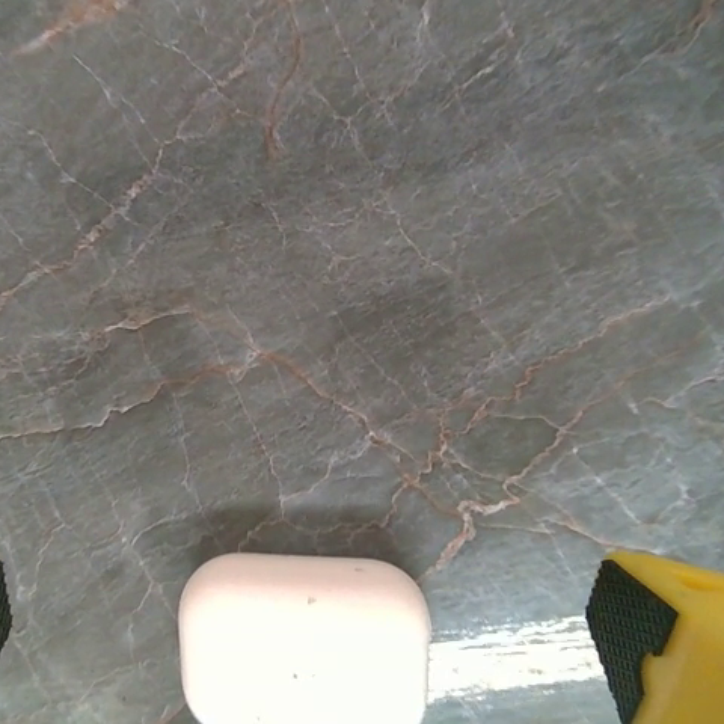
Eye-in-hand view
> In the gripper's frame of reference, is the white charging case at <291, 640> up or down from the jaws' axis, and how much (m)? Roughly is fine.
0.04 m down
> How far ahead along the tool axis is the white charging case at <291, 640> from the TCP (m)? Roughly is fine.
approx. 0.02 m
